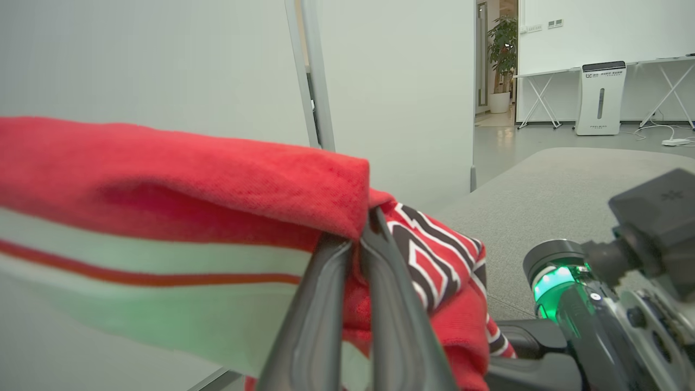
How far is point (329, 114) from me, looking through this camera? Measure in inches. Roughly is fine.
Its depth is about 29 inches.

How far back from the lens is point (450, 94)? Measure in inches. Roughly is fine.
Depth: 46 inches.

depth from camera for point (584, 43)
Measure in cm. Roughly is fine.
Point (584, 43) sits about 275 centimetres away.

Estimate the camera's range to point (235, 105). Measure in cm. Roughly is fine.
Estimated at 57 centimetres.

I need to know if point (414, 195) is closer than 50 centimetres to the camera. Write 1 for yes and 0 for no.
0

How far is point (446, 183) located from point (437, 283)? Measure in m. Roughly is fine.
The distance is about 1.25 metres.

